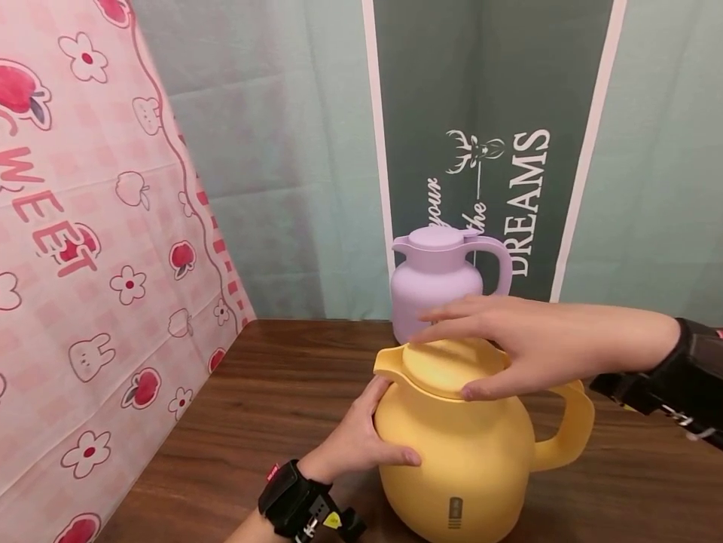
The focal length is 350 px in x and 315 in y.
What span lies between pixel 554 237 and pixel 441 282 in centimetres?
23.2

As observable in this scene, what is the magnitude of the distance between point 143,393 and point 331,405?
301 mm

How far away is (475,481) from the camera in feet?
1.040

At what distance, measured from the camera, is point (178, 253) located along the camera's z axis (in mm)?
587

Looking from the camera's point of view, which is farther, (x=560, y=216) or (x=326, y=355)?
(x=326, y=355)

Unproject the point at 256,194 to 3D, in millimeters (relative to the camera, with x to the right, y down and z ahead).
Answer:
(-199, -163, 642)

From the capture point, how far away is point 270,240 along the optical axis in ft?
2.297

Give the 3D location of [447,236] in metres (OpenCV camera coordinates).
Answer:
(0.141, -0.064, 0.595)

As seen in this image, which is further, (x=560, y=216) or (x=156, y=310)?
(x=560, y=216)

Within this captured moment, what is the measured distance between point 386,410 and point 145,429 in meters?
0.410

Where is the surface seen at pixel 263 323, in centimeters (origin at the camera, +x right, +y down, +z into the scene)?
(-23.8, 14.0, 82.0)

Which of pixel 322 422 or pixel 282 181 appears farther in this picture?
pixel 282 181

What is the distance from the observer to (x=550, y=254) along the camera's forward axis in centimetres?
67.2

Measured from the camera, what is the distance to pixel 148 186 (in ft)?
1.690

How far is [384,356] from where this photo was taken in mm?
356

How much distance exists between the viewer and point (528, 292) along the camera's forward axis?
2.360ft

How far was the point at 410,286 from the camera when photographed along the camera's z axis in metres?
0.608

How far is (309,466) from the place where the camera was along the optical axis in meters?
0.357

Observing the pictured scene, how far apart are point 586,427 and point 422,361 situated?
16.0 cm

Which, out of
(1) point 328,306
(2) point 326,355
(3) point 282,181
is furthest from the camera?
(1) point 328,306

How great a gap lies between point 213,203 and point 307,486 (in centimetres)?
55.1

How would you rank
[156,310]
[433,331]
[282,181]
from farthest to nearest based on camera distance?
[282,181]
[156,310]
[433,331]

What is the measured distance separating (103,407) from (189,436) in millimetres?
158
